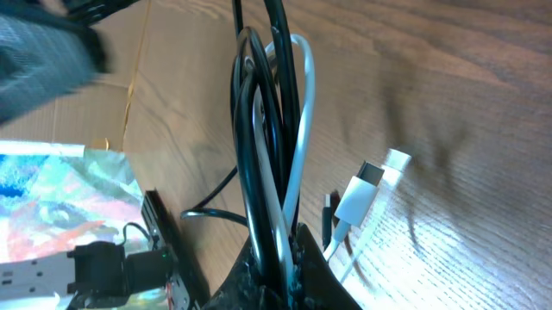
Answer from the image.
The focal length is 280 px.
Give me the depth of the point at x=204, y=124. In cm, please. Round it. Digits only.
Answer:
46
Identify the one closer to the camera: the point at x=172, y=49 or the point at x=103, y=213.
Answer:
point at x=172, y=49
Am I right that the point at x=78, y=291 is closer to the camera than the point at x=78, y=164, or not?
Answer:
yes
How far away from the viewer does the point at x=448, y=154 sit (cm)? Round it. Digits only.
Answer:
19
Camera-to-point at x=66, y=200 range (cm)? Round it. Digits only.
Answer:
92
I'd like to know the distance between the point at x=448, y=154 and the point at x=204, y=124. In cm, please. Round it. Digits only.
Answer:
36
Distance, the point at x=66, y=200 to the point at x=172, y=49 (cm)? Round it. Digits only.
Answer:
68
I'm wondering how far the point at x=103, y=213 is from the point at x=78, y=164. In cm, please. Round it. Digits only.
Answer:
19
